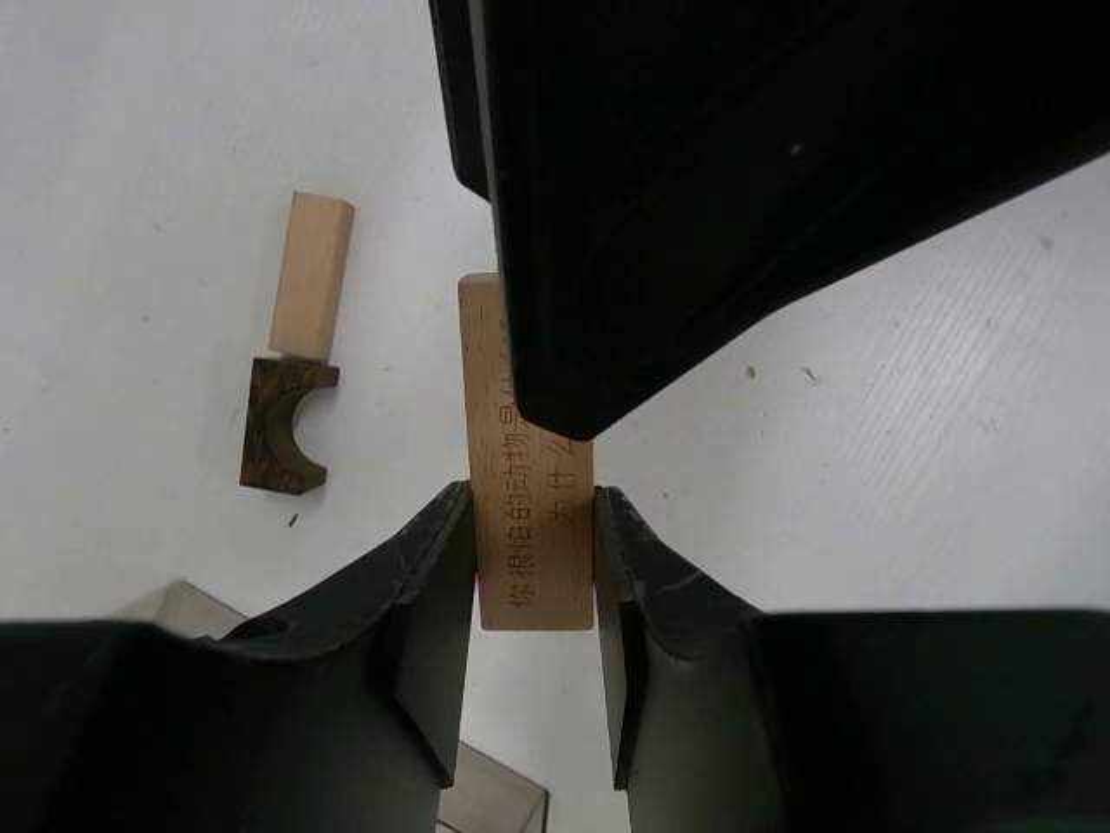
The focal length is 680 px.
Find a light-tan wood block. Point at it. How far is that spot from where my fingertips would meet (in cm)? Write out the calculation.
Where the fingertips would meet: at (533, 500), depth ≈ 14.9 cm
Light-tan wood block: at (529, 476), depth ≈ 13.4 cm
Forward = object depth - fingertip depth = 13.4 - 14.9 = -1.5 cm
Right of the fingertips ≈ 0.0 cm
Down from the fingertips ≈ -0.6 cm
Distance = sqrt(forward^2 + right^2 + down^2) = sqrt((-1.5)^2 + 0.0^2 + (-0.6)^2) = 1.6 cm
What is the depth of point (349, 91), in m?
0.317
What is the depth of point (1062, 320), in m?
0.306
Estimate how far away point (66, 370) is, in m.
0.338
